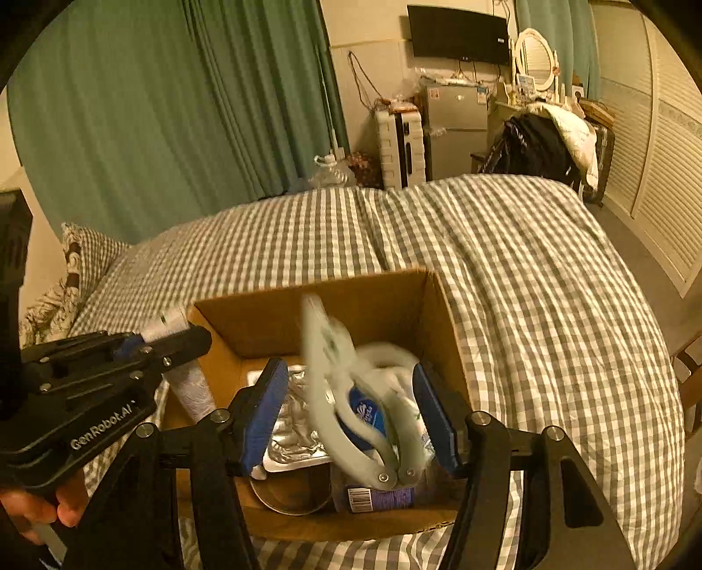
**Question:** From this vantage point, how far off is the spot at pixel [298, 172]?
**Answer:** 2032 mm

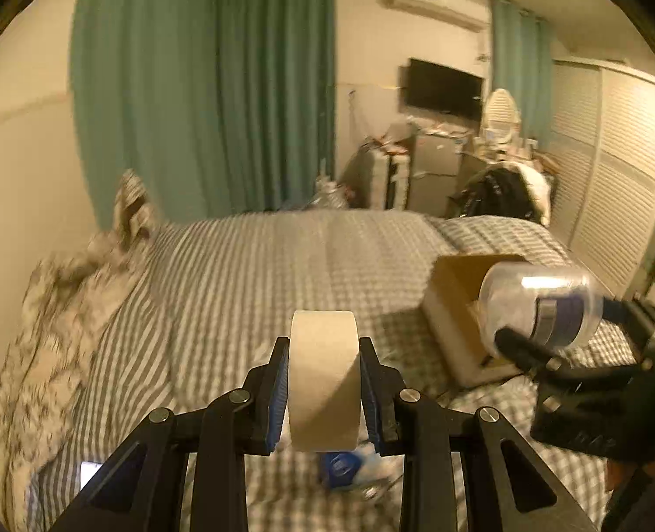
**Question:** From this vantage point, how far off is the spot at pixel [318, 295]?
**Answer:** 482 mm

